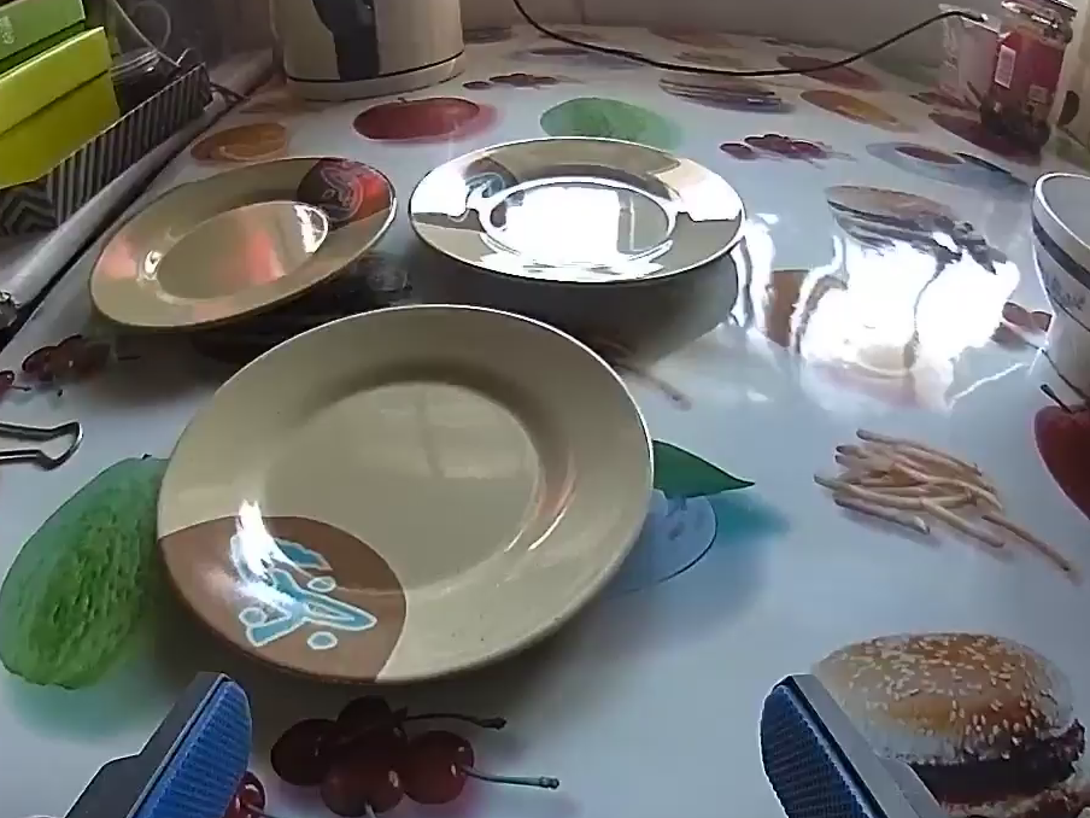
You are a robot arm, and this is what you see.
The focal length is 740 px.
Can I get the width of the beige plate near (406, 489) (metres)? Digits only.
0.146
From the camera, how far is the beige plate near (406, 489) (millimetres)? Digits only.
222
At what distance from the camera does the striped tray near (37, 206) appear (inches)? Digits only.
15.0
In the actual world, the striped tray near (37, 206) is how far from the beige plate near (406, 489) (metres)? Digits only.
0.356
